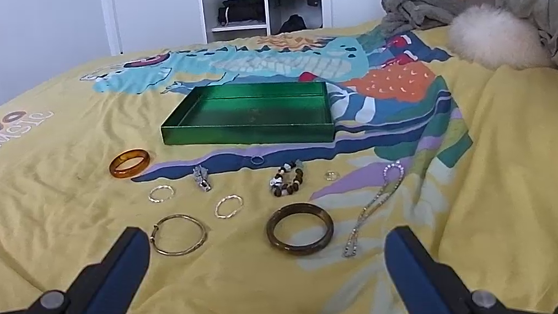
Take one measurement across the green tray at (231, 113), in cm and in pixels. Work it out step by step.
Physical size ≈ 31.7 cm
Opposite edges: (171, 115), (330, 111)
Apparent size = √((330 - 171)² + (115 - 111)²) = 159 px
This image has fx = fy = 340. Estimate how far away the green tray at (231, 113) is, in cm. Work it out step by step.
Distance = focal length × physical size / apparent size = 340 × 31.7 / 159 = 67.8 cm
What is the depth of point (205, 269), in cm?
33.8
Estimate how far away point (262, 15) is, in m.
1.978
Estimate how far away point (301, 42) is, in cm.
125.8
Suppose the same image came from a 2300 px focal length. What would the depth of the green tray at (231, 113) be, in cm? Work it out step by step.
Distance = focal length × physical size / apparent size = 2300 × 31.7 / 159 = 458.6 cm
